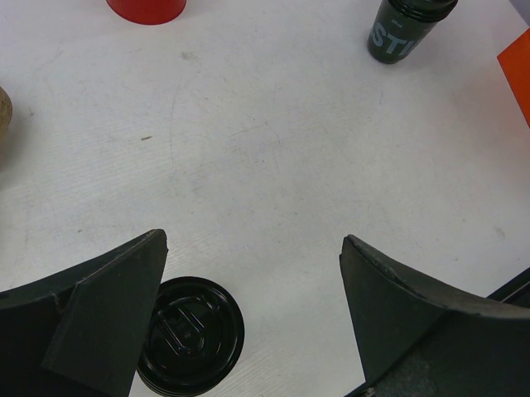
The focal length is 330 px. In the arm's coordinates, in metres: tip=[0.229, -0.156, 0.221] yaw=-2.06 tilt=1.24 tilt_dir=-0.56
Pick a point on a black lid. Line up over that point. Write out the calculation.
Black lid: at (192, 349)
Going straight down, the gripper lands at: (216, 284)
Offset right in the picture ≈ -0.020 m
Offset up in the picture ≈ -0.058 m
Picture right, in the arm's axes = (cos(yaw), sin(yaw)) = (cos(-2.06), sin(-2.06)) = (-0.470, -0.883)
Picture up, in the arm's axes = (-sin(yaw), cos(yaw)) = (0.883, -0.470)
Move = offset right × picture right + offset up × picture up = -0.020 × (-0.470, -0.883) + (-0.058) × (0.883, -0.470) = (-0.042, 0.045) m
New position = tip + move = (0.229, -0.156) + (-0.042, 0.045) = (0.187, -0.111) m
Length of the move = √((-0.042)² + 0.045²) = 0.062 m
Lined up before moving (within 0.02 m)? 0.062 ≥ 0.02, so no
